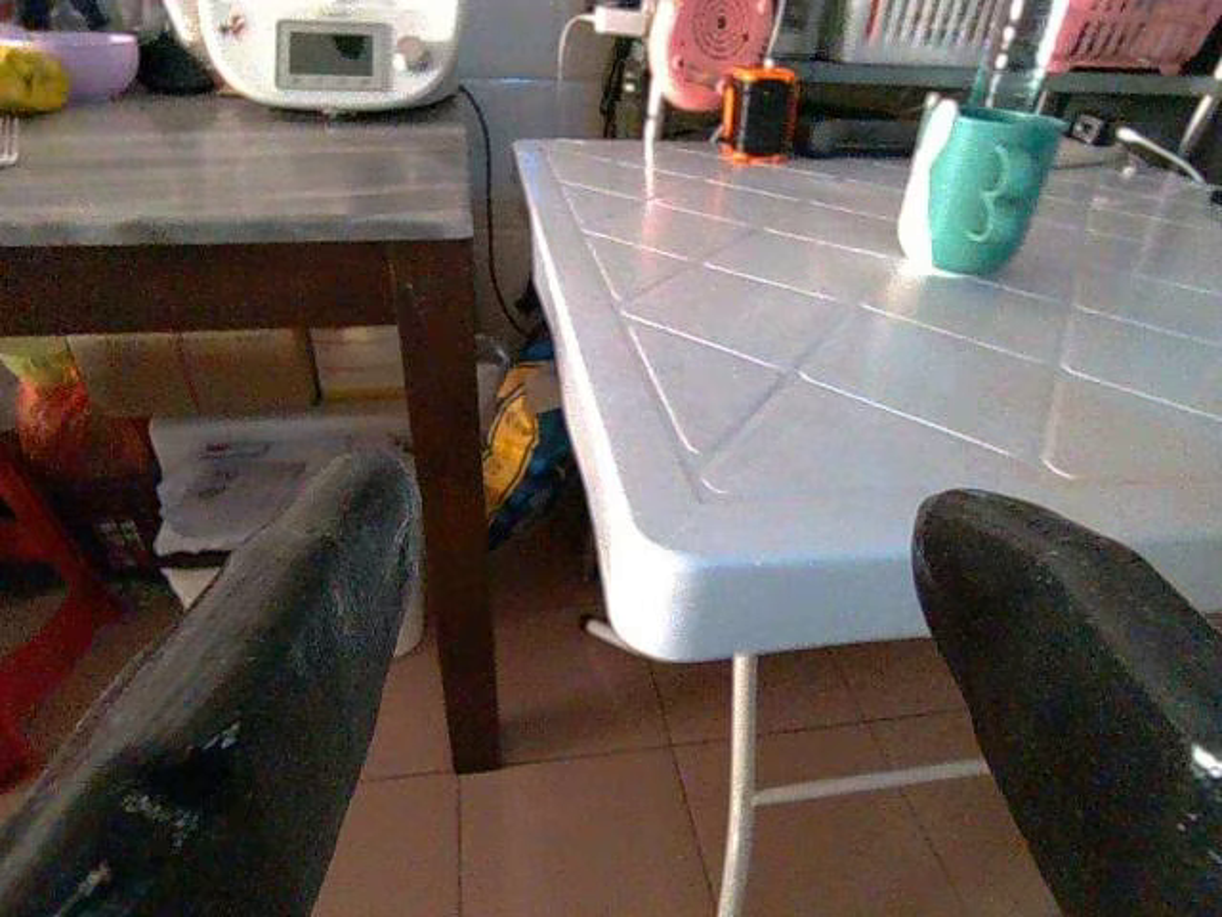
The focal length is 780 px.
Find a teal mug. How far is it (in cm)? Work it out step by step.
Location: (982, 161)
Endpoints: (911, 174), (1037, 204)
Size in the image = √((1037 − 911)² + (204 − 174)²) = 130 px
Physical size ≈ 7.3 cm
Depth = focal length × physical size / size in the image = 780 × 7.3 / 130 = 43.8 cm
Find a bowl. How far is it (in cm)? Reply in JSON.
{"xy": [100, 62], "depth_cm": 85.6}
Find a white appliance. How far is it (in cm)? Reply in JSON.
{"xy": [325, 56], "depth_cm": 80.4}
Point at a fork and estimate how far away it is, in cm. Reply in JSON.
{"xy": [10, 128], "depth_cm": 73.0}
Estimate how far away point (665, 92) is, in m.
0.790
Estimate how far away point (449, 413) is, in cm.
65.6
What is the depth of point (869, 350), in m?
0.378
